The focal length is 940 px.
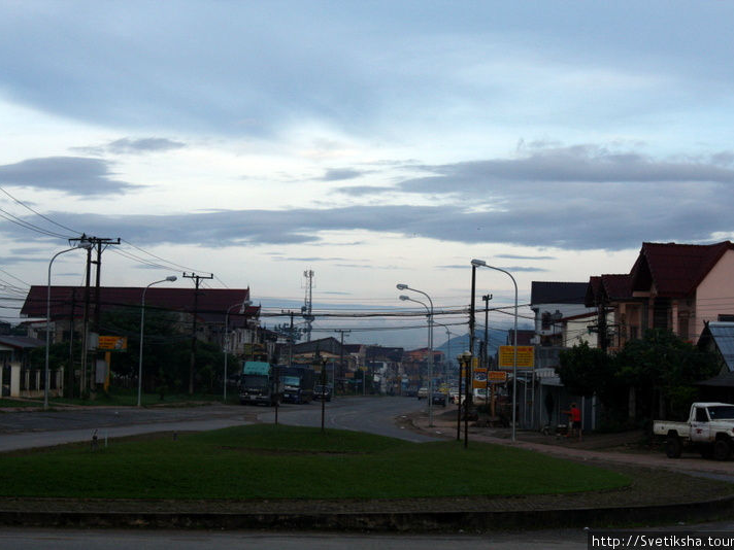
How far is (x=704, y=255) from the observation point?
168ft

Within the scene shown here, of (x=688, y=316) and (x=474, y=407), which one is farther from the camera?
(x=474, y=407)

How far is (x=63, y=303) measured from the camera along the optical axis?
6971 cm

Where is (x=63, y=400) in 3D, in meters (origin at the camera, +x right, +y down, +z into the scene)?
(-21.47, 8.86, 66.95)

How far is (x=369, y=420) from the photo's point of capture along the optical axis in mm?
62877

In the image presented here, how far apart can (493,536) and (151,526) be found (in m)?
5.40

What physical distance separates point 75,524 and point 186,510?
67.7 inches

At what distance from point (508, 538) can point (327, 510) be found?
3.02m

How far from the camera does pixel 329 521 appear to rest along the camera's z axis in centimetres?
1509

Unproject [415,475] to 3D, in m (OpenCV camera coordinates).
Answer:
(1.04, 4.25, 19.97)

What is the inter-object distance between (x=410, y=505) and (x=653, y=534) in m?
4.06

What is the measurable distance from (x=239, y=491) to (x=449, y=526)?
12.8 feet

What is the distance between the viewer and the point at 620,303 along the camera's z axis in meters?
55.9

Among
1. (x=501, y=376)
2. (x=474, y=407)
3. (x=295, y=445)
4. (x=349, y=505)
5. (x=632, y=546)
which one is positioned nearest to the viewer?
(x=632, y=546)

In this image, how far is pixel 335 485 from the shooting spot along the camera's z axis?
1801 cm

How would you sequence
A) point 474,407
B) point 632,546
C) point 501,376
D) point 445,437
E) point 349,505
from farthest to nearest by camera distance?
1. point 474,407
2. point 501,376
3. point 445,437
4. point 349,505
5. point 632,546

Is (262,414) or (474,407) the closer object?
(262,414)

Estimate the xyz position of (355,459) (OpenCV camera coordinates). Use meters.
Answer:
(-0.28, 4.45, 22.68)

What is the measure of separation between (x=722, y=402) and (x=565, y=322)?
121 ft

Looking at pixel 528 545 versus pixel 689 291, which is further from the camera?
pixel 689 291

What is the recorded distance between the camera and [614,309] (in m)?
57.5

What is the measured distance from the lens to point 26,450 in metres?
28.3

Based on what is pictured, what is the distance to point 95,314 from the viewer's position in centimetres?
6743
